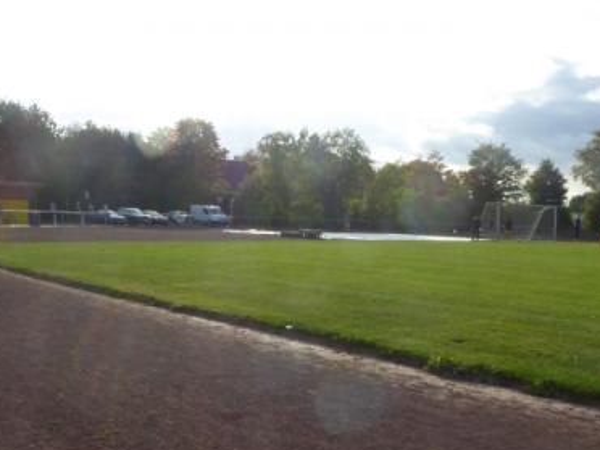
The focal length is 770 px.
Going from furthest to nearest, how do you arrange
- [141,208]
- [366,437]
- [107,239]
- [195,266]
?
[141,208], [107,239], [195,266], [366,437]

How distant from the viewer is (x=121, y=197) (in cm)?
7985

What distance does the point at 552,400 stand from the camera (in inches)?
314

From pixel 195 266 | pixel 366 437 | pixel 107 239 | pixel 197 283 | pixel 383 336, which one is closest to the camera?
pixel 366 437

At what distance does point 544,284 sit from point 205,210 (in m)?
56.4

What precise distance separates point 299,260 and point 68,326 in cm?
1387

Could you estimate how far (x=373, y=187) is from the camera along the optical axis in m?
80.0

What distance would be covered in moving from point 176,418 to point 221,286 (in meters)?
10.2

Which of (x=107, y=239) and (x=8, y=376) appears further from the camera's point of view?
(x=107, y=239)

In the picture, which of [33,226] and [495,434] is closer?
[495,434]

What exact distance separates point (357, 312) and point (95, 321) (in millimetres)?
4355

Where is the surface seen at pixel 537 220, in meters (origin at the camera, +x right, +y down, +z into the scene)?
(20.43, -0.41, 65.73)

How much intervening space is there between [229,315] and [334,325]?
7.16 feet

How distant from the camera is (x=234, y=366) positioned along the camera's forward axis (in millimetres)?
9291

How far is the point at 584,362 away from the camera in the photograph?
921cm

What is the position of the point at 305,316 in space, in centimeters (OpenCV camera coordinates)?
(9, 152, 1267)

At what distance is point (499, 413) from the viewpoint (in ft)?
24.2

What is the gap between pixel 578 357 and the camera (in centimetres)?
948

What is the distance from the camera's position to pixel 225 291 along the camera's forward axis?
16254mm

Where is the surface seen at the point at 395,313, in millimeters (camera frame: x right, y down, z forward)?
(1633, 1511, 12995)

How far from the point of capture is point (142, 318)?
13.1 m

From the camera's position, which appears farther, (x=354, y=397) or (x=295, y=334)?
(x=295, y=334)

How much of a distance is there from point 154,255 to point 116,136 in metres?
55.6
